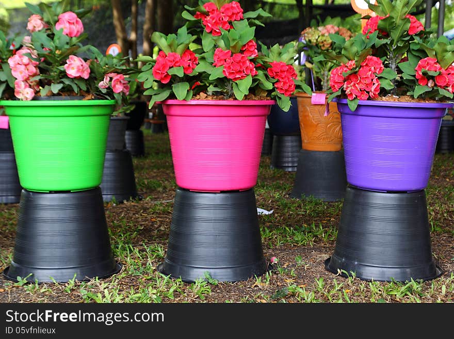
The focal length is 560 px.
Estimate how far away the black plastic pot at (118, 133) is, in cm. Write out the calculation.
Edge pixels: (118, 116), (115, 150)
Physical size: about 30.9 cm
Size in the image = sqrt((118 - 115)^2 + (150 - 116)^2) = 34 px
Distance from the camera = focal length * physical size / size in the image = 560 * 30.9 / 34 = 508.9 cm
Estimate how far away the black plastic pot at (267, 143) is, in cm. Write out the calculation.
Edge pixels: (269, 128), (265, 155)
Physical size: about 40.5 cm
Size in the image = sqrt((269 - 265)^2 + (155 - 128)^2) = 27 px
Distance from the camera = focal length * physical size / size in the image = 560 * 40.5 / 27 = 840.0 cm
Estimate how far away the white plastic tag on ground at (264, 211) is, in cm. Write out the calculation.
Edge pixels: (257, 209), (273, 212)
Physical size: about 13.2 cm
Size in the image = sqrt((273 - 257)^2 + (212 - 209)^2) = 16 px
Distance from the camera = focal length * physical size / size in the image = 560 * 13.2 / 16 = 462.0 cm
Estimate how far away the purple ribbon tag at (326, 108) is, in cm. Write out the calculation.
Edge pixels: (328, 103), (325, 116)
Physical size: about 7.5 cm
Size in the image = sqrt((328 - 325)^2 + (116 - 103)^2) = 13 px
Distance from the camera = focal length * physical size / size in the image = 560 * 7.5 / 13 = 323.1 cm
